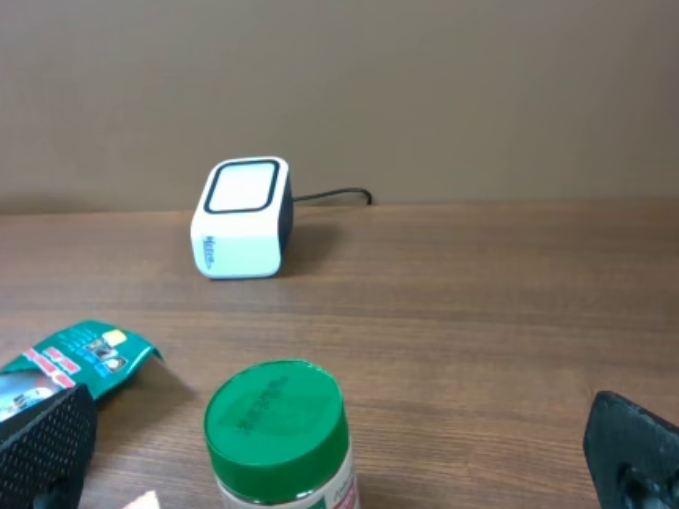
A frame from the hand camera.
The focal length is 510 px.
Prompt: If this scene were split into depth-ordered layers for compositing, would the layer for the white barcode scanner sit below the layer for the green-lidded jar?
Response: yes

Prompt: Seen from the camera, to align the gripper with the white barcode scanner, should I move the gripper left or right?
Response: left

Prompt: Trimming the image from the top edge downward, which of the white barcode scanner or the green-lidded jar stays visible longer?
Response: the green-lidded jar

